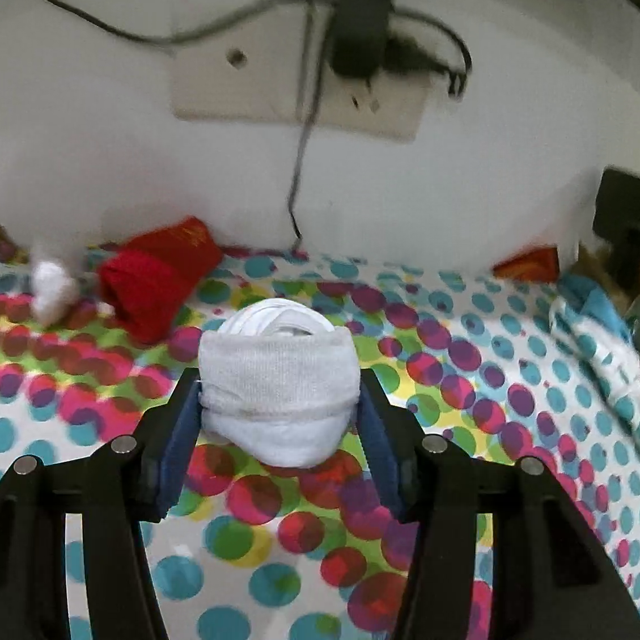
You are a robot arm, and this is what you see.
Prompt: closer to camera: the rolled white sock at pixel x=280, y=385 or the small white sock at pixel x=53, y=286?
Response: the rolled white sock

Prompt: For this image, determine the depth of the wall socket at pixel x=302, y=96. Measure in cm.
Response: 20.4 cm

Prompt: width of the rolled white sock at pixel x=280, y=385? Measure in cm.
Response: 5.0 cm

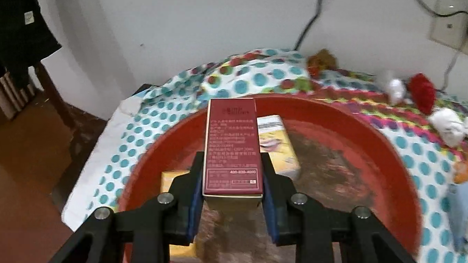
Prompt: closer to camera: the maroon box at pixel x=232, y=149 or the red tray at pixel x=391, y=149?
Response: the maroon box

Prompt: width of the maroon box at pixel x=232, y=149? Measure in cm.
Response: 2.7 cm

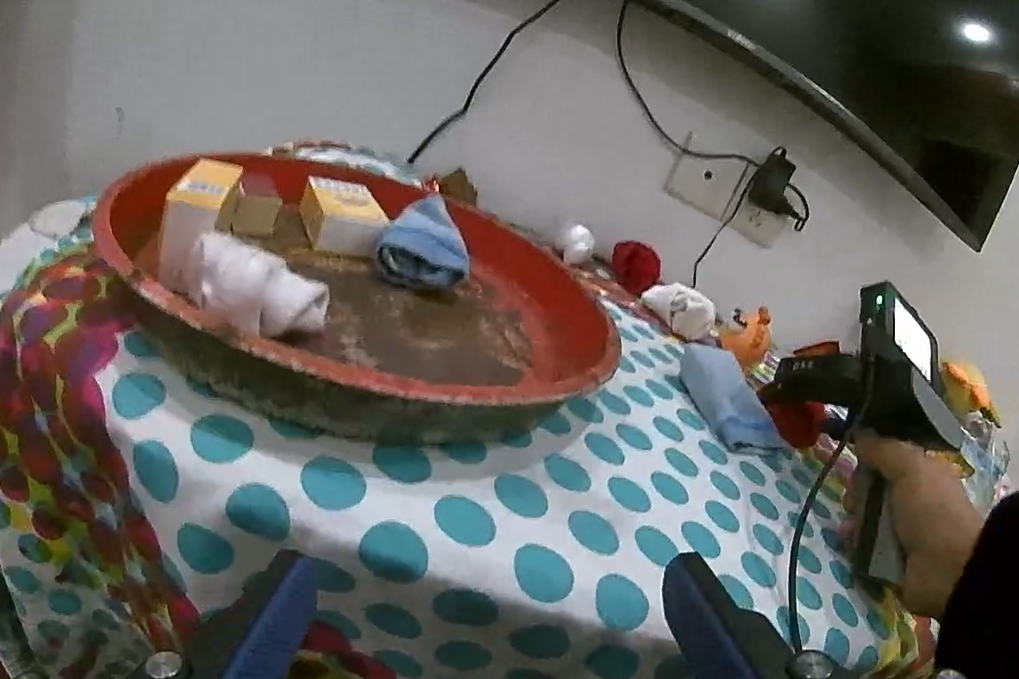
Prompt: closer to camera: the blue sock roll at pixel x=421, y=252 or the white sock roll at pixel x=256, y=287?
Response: the white sock roll

